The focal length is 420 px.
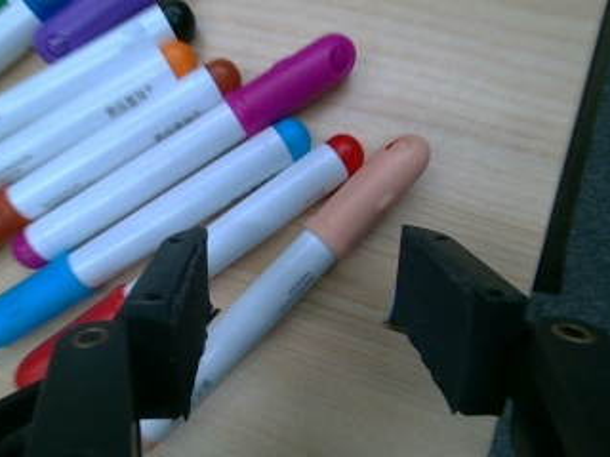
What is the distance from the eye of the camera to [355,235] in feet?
0.437

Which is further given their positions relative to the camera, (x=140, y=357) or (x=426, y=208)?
(x=426, y=208)

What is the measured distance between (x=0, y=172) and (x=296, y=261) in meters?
0.107

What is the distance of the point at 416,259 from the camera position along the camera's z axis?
93 millimetres

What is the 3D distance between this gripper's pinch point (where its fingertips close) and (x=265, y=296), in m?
0.025

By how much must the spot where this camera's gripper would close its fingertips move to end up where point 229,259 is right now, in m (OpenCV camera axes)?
(-0.024, 0.004, 0.025)

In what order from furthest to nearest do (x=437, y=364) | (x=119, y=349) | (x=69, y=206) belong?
(x=69, y=206)
(x=437, y=364)
(x=119, y=349)

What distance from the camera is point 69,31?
5.61 inches

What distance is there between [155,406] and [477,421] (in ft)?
0.363

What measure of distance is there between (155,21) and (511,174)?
13.5 centimetres

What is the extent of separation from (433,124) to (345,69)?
0.121 ft

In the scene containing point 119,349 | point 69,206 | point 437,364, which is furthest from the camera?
point 69,206

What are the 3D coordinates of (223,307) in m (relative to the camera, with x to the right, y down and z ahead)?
(-0.028, 0.028, 0.143)

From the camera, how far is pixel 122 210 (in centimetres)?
13.6

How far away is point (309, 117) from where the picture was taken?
0.152m

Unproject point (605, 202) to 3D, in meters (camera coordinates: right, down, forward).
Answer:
(0.521, -0.045, 0.768)

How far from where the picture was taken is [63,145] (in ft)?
0.452

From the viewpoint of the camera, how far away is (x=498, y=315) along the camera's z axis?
2.81 inches

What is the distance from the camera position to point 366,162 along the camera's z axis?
13.9 centimetres

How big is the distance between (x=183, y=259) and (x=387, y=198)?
7.6cm

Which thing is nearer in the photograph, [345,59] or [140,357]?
[140,357]

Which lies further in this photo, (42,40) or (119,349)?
(42,40)

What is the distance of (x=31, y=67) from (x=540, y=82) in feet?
0.628

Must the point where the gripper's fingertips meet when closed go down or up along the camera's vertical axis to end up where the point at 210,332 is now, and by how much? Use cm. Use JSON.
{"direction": "down", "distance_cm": 2.7}

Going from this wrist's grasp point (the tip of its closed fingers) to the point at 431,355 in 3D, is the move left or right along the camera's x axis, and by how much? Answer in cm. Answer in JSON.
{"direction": "right", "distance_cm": 2.7}

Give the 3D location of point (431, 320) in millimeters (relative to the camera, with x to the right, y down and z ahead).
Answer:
(25, 19, 86)

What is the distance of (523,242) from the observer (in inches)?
5.71
